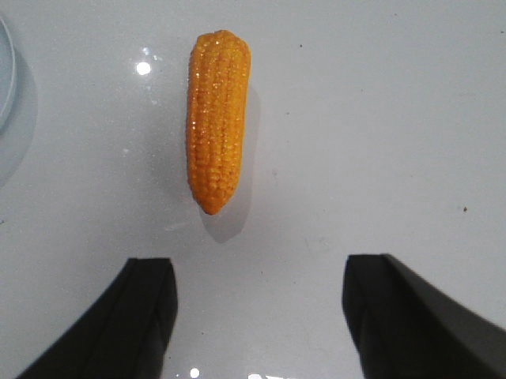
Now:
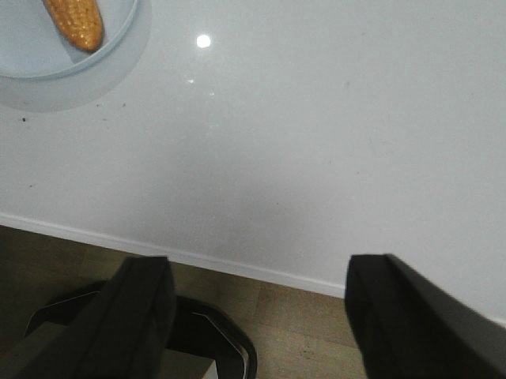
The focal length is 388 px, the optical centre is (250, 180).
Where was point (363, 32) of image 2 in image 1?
[286, 112]
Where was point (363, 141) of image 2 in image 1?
[296, 240]
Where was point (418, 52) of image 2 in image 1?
[348, 131]
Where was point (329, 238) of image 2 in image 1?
[266, 367]
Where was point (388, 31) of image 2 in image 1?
[314, 108]
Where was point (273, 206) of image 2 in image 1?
[196, 334]
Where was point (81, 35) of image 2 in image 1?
out of view
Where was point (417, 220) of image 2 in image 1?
hidden
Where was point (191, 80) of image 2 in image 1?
[88, 182]
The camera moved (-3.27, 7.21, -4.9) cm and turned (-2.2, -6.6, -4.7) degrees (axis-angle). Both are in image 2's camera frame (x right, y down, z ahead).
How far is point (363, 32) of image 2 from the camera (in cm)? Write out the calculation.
Same point in image 1: (286, 112)
Lens distortion: small
Without the rotation = (286, 112) rotated by (2.2, 6.6, 4.7) degrees = (338, 100)
Shift in y = 100 - 32 = 68 px
Pixels from centre = 100 - 180 = -80 px
Depth = (focal length * move down - pixels from centre * move ahead) / shift = (388 * 7.21 - (-80) * (-4.9)) / 68 = (2797.48 - 392) / 68 = 2405.48 / 68 = 35.4 cm
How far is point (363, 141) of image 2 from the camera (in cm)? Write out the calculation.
Same point in image 1: (296, 240)
Lens distortion: small
Without the rotation = (296, 240) rotated by (2.2, 6.6, 4.7) degrees = (337, 231)
Shift in y = 231 - 141 = 90 px
Pixels from centre = 231 - 180 = 51 px
Depth = (focal length * move down - pixels from centre * move ahead) / shift = (388 * 7.21 - 51 * (-4.9)) / 90 = (2797.48 - (-249.9)) / 90 = 3047.38 / 90 = 33.9 cm
